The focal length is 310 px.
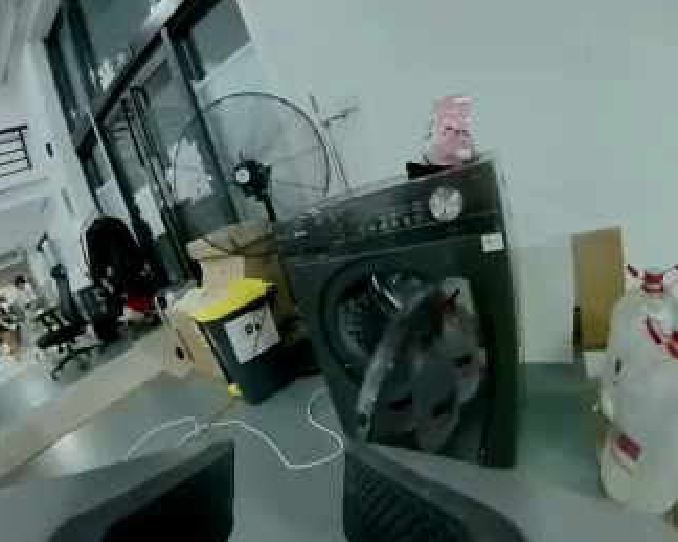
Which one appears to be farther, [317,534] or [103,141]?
[103,141]

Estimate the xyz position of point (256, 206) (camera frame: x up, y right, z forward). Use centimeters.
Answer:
(47.9, -59.5, 222.9)

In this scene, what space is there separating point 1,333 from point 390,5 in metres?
6.422

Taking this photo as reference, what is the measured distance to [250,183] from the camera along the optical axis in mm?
1454

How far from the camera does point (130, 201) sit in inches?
121.43

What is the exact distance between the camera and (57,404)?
6.122ft

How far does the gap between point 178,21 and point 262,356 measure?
255.2 cm

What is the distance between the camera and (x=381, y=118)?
133.8cm

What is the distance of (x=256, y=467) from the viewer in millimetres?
1053

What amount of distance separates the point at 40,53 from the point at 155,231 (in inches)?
136.45

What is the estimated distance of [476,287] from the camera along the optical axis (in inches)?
26.41

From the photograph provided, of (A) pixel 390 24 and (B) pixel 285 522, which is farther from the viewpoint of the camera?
(A) pixel 390 24

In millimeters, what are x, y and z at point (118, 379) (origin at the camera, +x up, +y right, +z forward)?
(-880, -1766, 2086)

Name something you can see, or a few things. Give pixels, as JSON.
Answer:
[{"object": "door", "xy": [415, 358]}]

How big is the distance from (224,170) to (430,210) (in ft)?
6.660

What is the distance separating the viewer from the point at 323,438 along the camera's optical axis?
1.149 m

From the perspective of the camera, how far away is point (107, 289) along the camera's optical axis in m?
3.046

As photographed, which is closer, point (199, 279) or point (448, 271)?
point (448, 271)
